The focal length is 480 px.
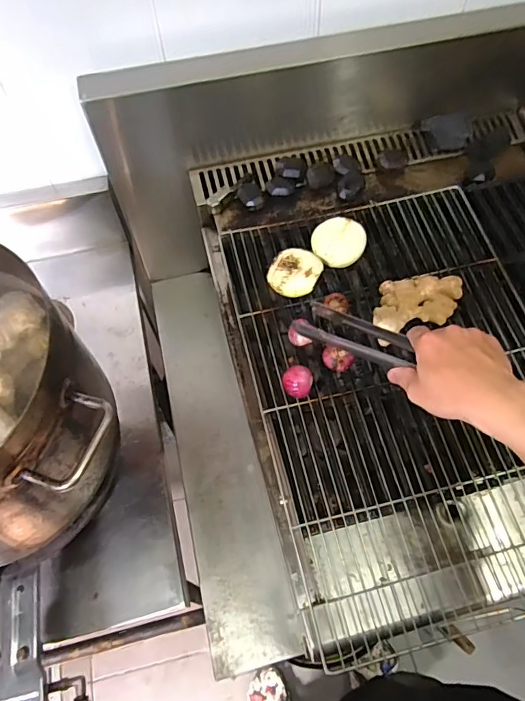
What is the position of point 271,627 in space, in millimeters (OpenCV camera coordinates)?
(14, 435, 734)

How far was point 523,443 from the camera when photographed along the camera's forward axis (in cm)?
38.5

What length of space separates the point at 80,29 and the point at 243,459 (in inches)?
28.07

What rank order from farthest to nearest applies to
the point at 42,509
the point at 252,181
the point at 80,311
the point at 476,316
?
the point at 80,311
the point at 252,181
the point at 476,316
the point at 42,509

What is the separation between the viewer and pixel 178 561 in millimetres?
708

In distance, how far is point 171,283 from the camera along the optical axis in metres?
1.065

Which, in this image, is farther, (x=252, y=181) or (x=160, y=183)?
(x=160, y=183)

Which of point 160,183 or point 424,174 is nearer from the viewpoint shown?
point 424,174

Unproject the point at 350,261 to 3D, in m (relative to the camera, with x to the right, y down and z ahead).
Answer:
(0.125, -0.125, 0.684)

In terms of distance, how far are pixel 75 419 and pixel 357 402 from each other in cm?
34.1

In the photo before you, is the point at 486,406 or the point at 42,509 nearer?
the point at 486,406

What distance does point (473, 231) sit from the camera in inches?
29.08

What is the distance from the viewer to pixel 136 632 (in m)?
0.810

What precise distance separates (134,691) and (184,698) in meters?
0.130

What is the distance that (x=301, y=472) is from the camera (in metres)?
0.586

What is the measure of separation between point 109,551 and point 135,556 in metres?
0.041

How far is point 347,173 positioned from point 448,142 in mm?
200

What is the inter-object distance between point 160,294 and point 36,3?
0.510 metres

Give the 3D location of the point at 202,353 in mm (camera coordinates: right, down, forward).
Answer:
(-123, 7, 993)

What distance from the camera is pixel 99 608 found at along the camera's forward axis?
674 millimetres

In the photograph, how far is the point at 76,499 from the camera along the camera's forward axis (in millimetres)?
552

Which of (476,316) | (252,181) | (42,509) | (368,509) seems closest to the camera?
(42,509)

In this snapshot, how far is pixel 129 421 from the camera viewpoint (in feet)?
2.648
